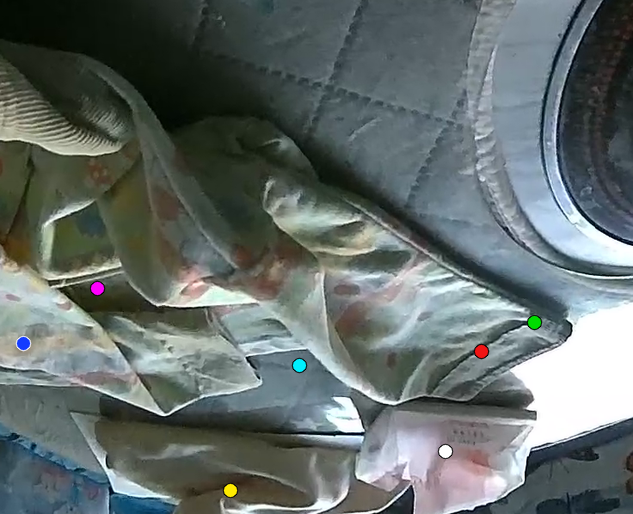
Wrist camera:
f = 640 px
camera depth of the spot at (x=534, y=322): 0.355 metres.
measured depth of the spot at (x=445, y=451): 0.436 metres.
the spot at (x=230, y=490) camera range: 0.519 metres.
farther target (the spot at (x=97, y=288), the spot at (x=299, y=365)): The spot at (x=299, y=365).
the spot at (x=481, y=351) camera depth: 0.383 metres.
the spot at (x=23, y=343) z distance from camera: 0.339 metres.
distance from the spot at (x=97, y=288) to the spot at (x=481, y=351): 0.226 metres.
